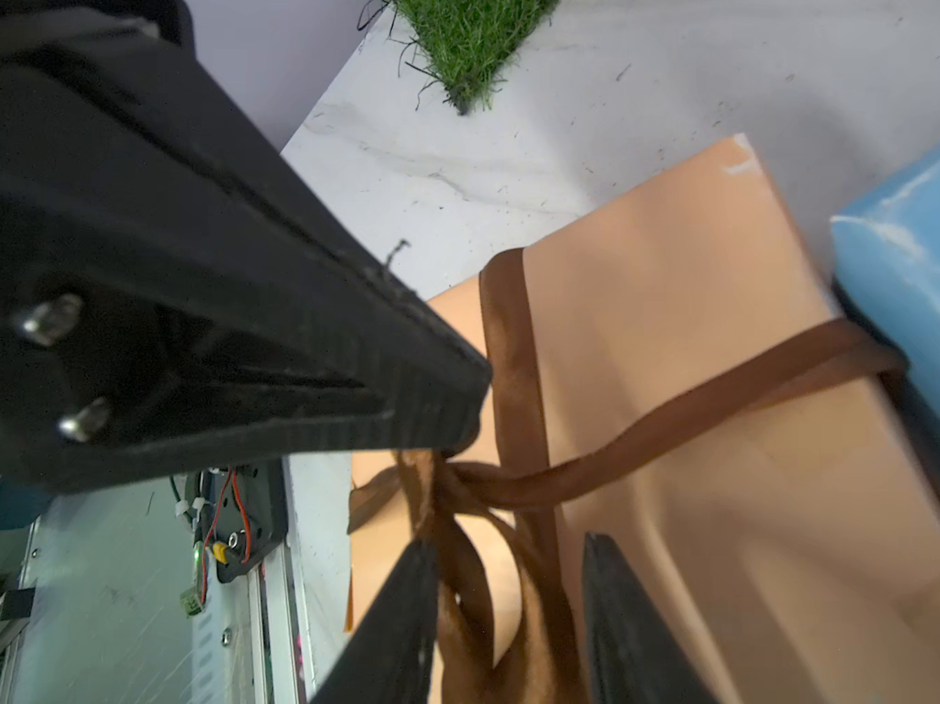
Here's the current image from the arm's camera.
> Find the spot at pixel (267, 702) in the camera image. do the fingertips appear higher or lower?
Higher.
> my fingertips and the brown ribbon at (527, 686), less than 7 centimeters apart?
Yes.
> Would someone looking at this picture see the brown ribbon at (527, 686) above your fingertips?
No.
